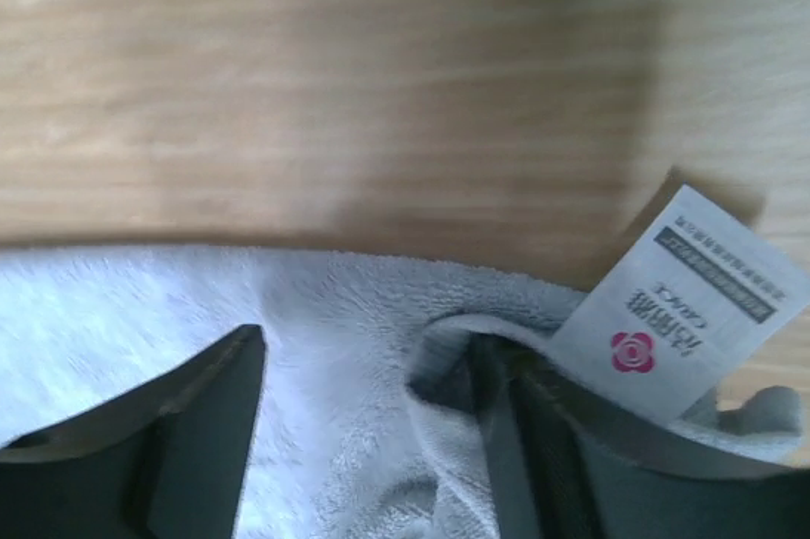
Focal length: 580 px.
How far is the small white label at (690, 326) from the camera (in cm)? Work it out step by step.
Physical span ~ 3.3 cm
Endpoints: (617, 263), (736, 366)
Apparent span = sqrt((736 - 617)**2 + (366 - 263)**2) = 157 px
Distance from the camera = focal length * physical span / apparent span = 580 * 3.3 / 157 = 12.2 cm
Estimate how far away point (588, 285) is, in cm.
13.4
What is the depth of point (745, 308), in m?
0.12
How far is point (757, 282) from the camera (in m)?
0.12
